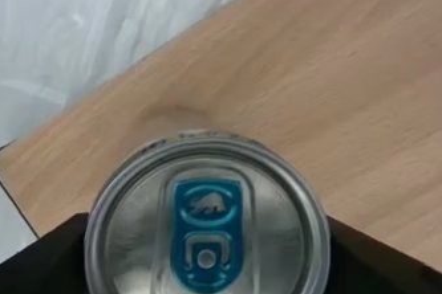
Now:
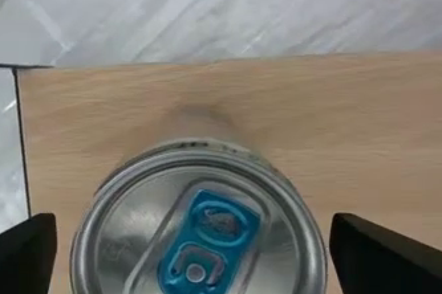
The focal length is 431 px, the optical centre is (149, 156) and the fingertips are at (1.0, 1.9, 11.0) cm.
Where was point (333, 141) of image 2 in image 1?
[285, 69]
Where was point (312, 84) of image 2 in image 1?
[236, 32]
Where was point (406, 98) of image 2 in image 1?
out of view
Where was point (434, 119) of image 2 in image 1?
out of view
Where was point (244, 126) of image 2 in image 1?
[199, 101]
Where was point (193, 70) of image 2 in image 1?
[128, 78]
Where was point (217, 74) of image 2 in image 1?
[150, 70]
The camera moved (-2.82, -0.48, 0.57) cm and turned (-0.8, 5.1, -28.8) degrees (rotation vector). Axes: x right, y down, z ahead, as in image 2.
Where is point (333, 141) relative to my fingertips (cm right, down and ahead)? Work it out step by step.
Match in image 1: (285, 69)
Lens distortion: small
Corrected for the turn = (285, 69) rotated by (0.8, -5.1, 28.8) degrees = (271, 131)
Shift in x = 271 − 333 = -62 px
Pixels from centre = 271 − 149 = 122 px
Depth = (focal length × move right − pixels from centre × move ahead) / shift = (431 × (-2.82) − 122 × 0.57) / (-62) = (-1215.42 − 69.54) / (-62) = -1284.96 / (-62) = 20.7 cm
Right of the camera = (x − centre x) × depth / focal length = (333 − 149) × 20.7 / 431 = 8.8 cm
Down from the camera = (y − centre y) × depth / focal length = (141 − 156) × 20.7 / 431 = -0.7 cm
Offset = (right, down, depth) − fingertips = (8.8, -0.7, 20.7) − (1.0, 1.9, 11.0) = (7.8, -2.6, 9.7) cm
Is that point where the fingertips would close? no
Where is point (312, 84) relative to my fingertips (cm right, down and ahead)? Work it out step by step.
Match in image 1: (236, 32)
Lens distortion: small
Corrected for the turn = (236, 32) rotated by (0.8, -5.1, 28.8) degrees = (248, 75)
Shift in x = 248 − 312 = -64 px
Pixels from centre = 248 − 149 = 99 px
Depth = (focal length × move right − pixels from centre × move ahead) / shift = (431 × (-2.82) − 99 × 0.57) / (-64) = (-1215.42 − 56.43) / (-64) = -1271.85 / (-64) = 19.9 cm
Right of the camera = (x − centre x) × depth / focal length = (312 − 149) × 19.9 / 431 = 7.5 cm
Down from the camera = (y − centre y) × depth / focal length = (84 − 156) × 19.9 / 431 = -3.3 cm
Offset = (right, down, depth) − fingertips = (7.5, -3.3, 19.9) − (1.0, 1.9, 11.0) = (6.5, -5.2, 8.9) cm
Is that point where the fingertips would close? no
